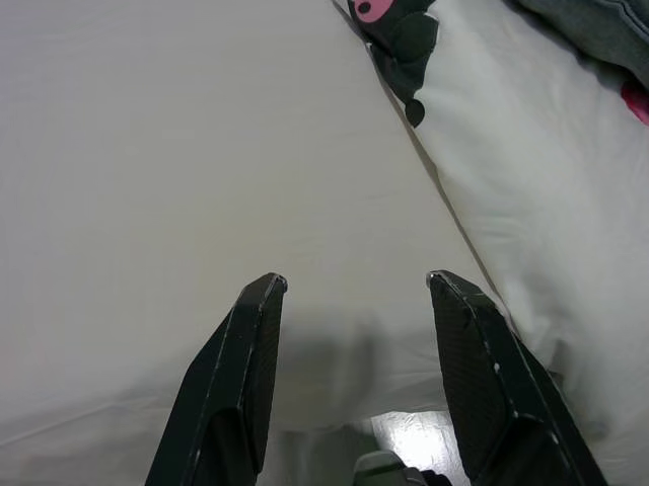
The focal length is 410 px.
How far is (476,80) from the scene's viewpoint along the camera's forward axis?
25.7cm

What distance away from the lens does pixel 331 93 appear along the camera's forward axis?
302mm

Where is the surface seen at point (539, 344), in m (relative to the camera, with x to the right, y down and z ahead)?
(0.114, 0.057, 0.226)

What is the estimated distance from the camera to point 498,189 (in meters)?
0.24

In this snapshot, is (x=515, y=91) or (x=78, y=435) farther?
(x=515, y=91)

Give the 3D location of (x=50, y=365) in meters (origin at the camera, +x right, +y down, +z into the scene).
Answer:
(-0.147, 0.066, 0.220)

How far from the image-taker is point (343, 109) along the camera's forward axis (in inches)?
11.58

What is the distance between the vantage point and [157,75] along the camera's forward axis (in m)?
0.33

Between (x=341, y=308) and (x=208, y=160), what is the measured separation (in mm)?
137

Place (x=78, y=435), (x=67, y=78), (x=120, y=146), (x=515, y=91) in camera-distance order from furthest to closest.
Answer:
1. (x=67, y=78)
2. (x=120, y=146)
3. (x=515, y=91)
4. (x=78, y=435)

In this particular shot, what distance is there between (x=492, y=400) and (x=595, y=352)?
0.597 ft

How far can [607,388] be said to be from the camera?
22.2 cm

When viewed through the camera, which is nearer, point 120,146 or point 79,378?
point 79,378

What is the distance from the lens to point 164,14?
0.36 m

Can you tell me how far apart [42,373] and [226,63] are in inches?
9.65

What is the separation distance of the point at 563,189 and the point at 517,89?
0.07 meters

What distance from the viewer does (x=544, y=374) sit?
72 millimetres

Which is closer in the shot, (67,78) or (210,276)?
(210,276)

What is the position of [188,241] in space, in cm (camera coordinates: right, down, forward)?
(-8.5, 0.1, 25.1)

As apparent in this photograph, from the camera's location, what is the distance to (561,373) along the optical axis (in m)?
0.24

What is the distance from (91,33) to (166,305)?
27.8cm

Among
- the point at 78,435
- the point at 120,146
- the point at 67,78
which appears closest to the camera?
the point at 78,435

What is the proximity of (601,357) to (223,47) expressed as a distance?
1.099 ft
